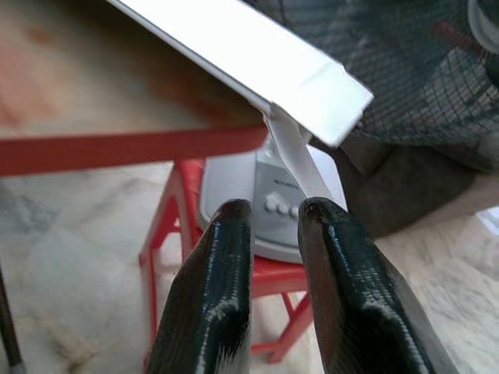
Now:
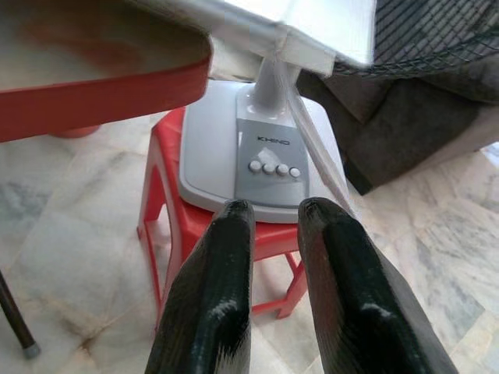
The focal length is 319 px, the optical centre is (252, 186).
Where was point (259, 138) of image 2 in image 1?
[275, 181]
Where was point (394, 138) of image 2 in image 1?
[395, 194]
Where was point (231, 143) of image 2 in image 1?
[250, 182]
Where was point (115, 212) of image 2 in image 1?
[120, 237]
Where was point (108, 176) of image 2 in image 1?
[118, 201]
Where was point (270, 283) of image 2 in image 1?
[265, 324]
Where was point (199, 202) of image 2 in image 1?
hidden
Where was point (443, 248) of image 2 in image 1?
[438, 308]
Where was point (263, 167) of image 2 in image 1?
[278, 207]
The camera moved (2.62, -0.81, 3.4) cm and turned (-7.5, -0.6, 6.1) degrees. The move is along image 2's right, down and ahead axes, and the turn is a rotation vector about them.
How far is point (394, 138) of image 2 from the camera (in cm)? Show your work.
In image 1: (395, 194)
Lens distortion: small
Without the rotation = (395, 194) rotated by (7.5, 0.6, -6.1) degrees = (398, 136)
Shift in x = 398 - 394 = 4 px, too small to triangulate
Depth ≈ 91.8 cm
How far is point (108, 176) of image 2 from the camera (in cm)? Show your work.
In image 1: (118, 201)
Lens distortion: small
Without the rotation = (118, 201) rotated by (7.5, 0.6, -6.1) degrees = (122, 173)
Shift in x = 122 - 108 = 14 px
Pixels from centre = 122 - 252 = -130 px
Depth = (focal length * move right - pixels from centre * move ahead) / shift = (319 * 2.62 - (-130) * 3.4) / 14 = (835.78 - (-442)) / 14 = 1277.78 / 14 = 91.3 cm
